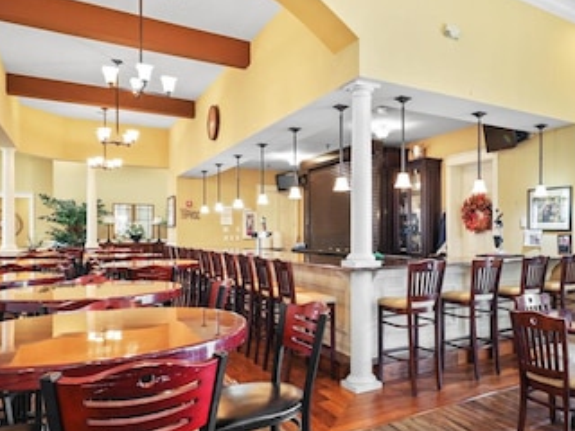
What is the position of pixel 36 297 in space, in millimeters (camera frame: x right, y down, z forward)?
(-1360, 466, 3147)

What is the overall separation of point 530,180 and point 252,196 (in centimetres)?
674

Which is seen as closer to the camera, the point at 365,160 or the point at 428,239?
the point at 365,160

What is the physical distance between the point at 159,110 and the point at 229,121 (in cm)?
205

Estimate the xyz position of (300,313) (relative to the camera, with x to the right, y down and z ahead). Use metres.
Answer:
(0.07, 0.41, 2.11)

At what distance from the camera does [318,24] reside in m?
4.02

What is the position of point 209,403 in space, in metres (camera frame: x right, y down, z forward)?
(-0.20, 0.51, 1.40)

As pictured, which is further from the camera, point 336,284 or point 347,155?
point 347,155

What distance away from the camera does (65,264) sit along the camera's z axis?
713 centimetres

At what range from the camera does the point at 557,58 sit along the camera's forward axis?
4814 mm

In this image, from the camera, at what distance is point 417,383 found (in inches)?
152

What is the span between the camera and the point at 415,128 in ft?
25.9

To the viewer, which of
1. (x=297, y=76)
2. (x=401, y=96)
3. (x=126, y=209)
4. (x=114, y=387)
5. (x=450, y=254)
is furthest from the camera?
(x=126, y=209)

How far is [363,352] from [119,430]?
9.20 ft

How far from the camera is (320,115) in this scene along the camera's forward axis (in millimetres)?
5726

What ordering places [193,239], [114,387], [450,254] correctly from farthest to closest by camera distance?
[193,239], [450,254], [114,387]

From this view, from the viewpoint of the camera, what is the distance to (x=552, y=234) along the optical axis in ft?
16.9

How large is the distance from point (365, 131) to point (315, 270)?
60.5 inches

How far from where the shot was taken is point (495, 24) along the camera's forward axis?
4485mm

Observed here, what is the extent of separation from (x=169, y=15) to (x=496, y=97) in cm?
373

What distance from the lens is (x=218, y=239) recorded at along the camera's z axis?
433 inches

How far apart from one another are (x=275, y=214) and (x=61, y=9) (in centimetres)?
681

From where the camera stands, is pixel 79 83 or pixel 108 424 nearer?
pixel 108 424
